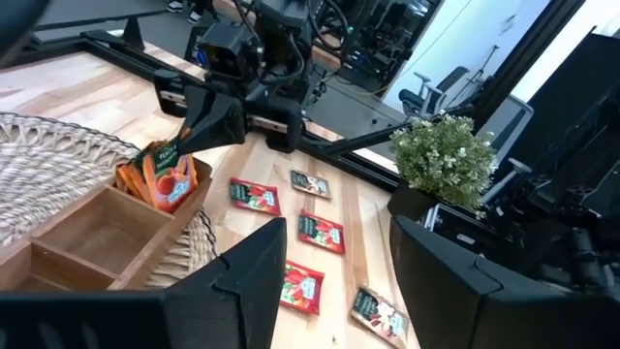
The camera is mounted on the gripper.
Operator: I'm trying to aim at the red strawberry sachet at (300,296) — tell me the sideways and up/down shift. Roughly is fine. Say it as you would aloud.
Robot: Left: two centimetres; down: nineteen centimetres.
Operator: How far forward along the approach axis does the red strawberry sachet at (300,296) sit relative to the gripper's fingertips? Roughly is fine. Say it as you would aloud.
Robot: Nineteen centimetres.
